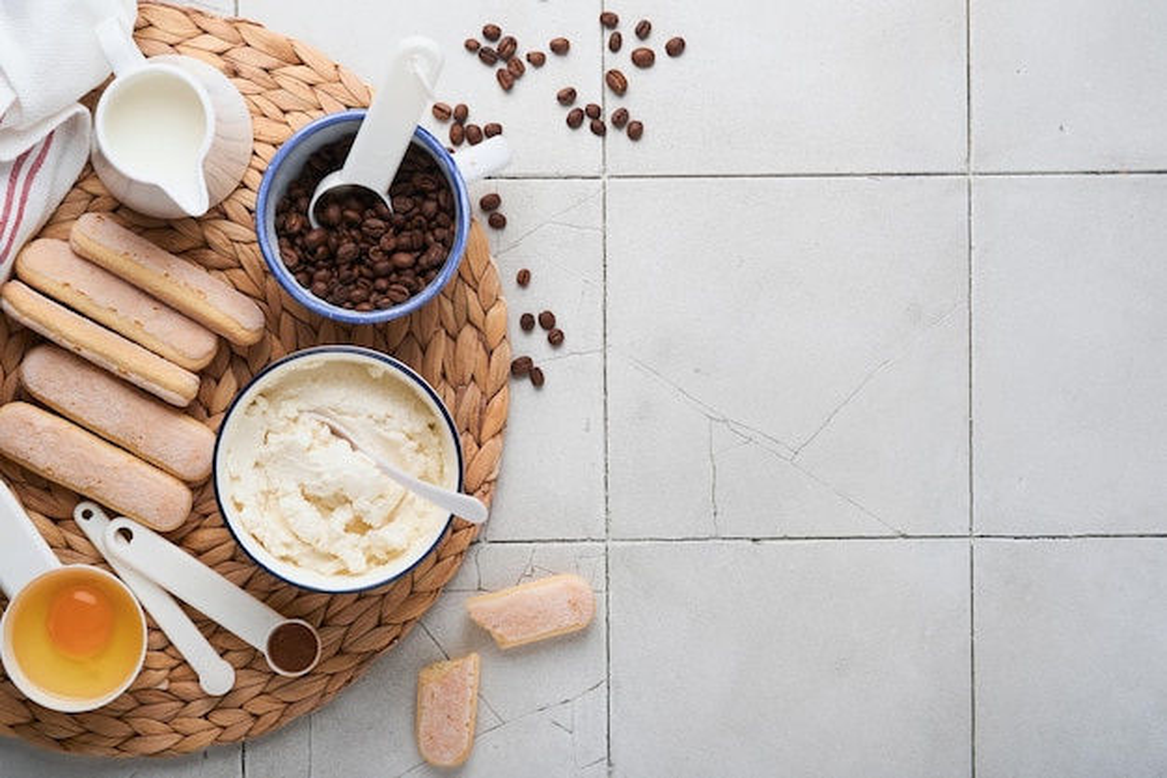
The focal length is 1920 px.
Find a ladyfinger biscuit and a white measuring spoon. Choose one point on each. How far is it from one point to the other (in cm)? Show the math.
Ladyfinger biscuit: at (114, 303), depth: about 96.3 cm
White measuring spoon: at (217, 597), depth: about 99.4 cm
Difference across the image: about 15.8 cm
Depth difference = 99.4 - 96.3 = 3.1 cm
Straight-line distance = sqrt(difference across the image^2 + depth difference^2) = sqrt(15.8^2 + 3.1^2) = 16.1 cm
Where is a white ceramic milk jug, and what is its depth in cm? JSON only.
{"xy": [168, 131], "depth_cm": 95.3}
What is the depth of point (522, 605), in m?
1.03
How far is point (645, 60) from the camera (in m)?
1.05
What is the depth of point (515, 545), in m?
1.05
